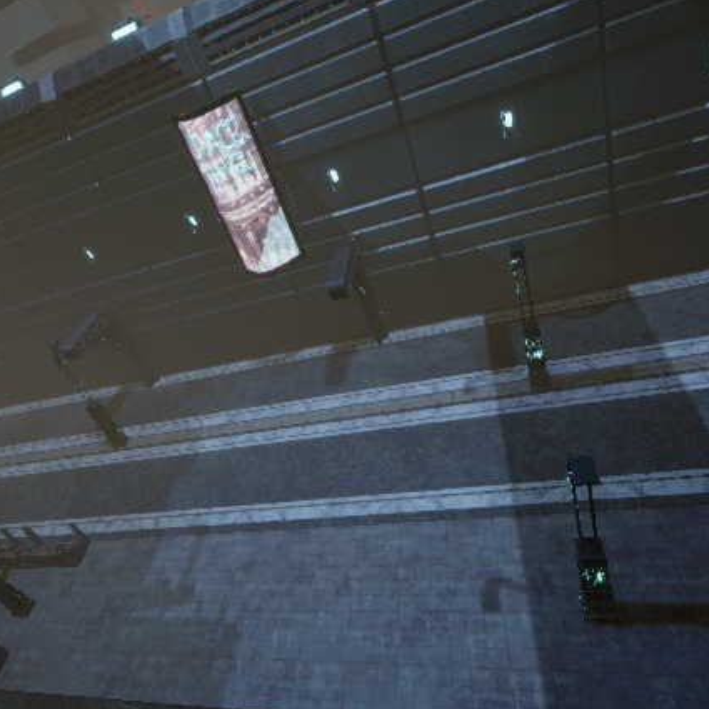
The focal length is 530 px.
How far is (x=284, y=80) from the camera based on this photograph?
17.5 metres

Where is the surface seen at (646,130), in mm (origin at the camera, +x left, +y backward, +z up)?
(-8946, -17832, 7006)

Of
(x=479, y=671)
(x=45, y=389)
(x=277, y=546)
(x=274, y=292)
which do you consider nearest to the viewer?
(x=479, y=671)

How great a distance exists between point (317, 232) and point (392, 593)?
13.0 metres

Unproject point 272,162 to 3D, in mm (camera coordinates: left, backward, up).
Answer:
(3056, -19078, 7019)

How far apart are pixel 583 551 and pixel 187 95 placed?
17.8 meters

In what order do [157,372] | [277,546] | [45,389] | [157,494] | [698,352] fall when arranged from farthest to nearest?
[45,389] → [157,372] → [157,494] → [698,352] → [277,546]

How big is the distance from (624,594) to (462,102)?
14485 mm

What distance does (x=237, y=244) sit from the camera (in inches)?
845

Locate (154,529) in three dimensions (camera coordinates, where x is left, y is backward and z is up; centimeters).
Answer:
(721, -1846, -625)

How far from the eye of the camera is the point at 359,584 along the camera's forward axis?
581 inches

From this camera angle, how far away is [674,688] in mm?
11382

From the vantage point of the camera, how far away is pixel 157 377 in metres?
26.4

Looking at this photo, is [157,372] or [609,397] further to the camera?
[157,372]

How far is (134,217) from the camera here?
21294 millimetres

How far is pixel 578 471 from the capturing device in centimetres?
899

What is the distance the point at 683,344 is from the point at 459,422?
7.26m

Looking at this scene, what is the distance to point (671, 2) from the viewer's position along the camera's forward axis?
51.7 ft

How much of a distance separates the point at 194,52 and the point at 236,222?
6.21m

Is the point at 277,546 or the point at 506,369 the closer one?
the point at 277,546

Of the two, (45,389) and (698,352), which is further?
(45,389)

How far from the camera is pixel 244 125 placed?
1854 cm

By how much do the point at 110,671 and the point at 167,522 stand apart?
16.1 ft
